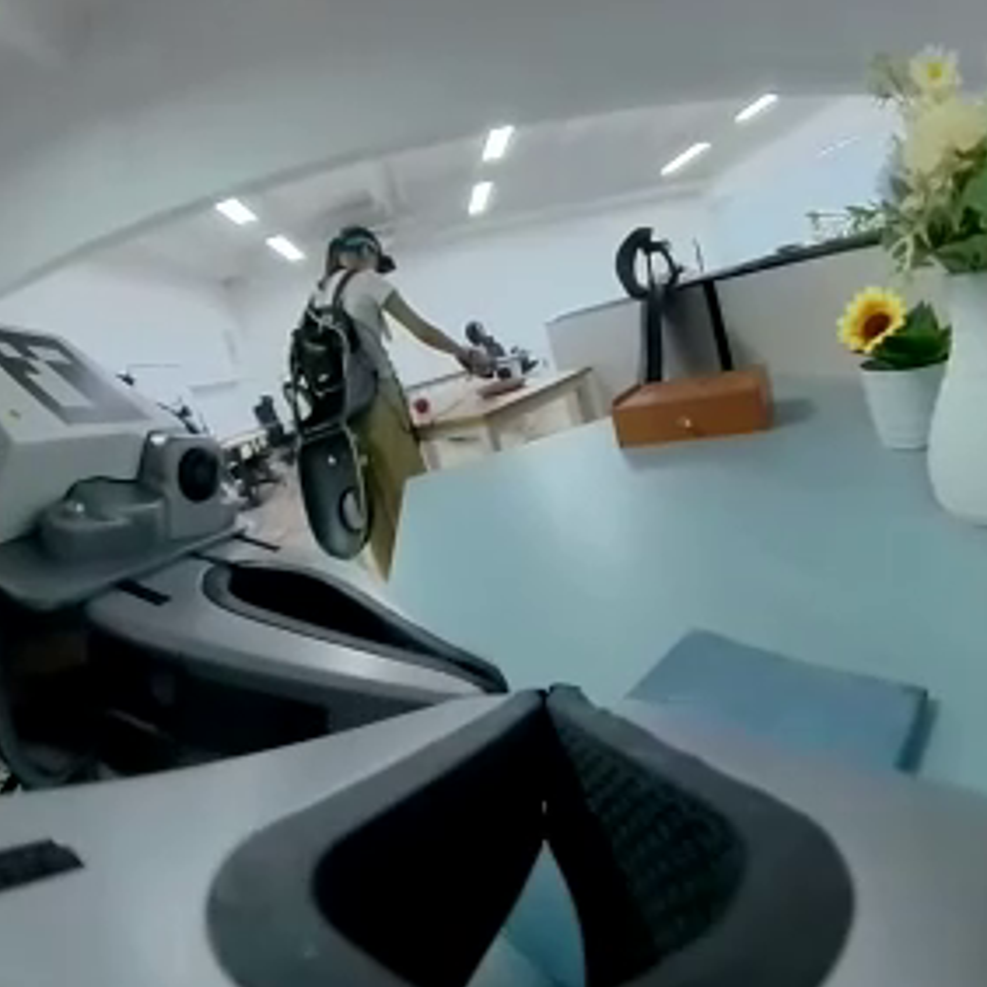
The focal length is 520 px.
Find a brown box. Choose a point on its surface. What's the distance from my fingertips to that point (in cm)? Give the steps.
Where the fingertips would meet: pixel (518, 676), depth ≈ 10.7 cm
Brown box: pixel (722, 404), depth ≈ 76.7 cm
Ahead = object depth - fingertip depth = 76.7 - 10.7 = 66.0 cm
Right of the fingertips ≈ 26.5 cm
Down from the fingertips ≈ -8.9 cm
Total distance = sqrt(ahead^2 + right^2 + down^2) = sqrt(66.0^2 + 26.5^2 + (-8.9)^2) = 71.7 cm
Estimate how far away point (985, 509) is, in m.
0.34
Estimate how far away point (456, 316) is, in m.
4.99
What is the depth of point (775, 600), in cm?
36.0
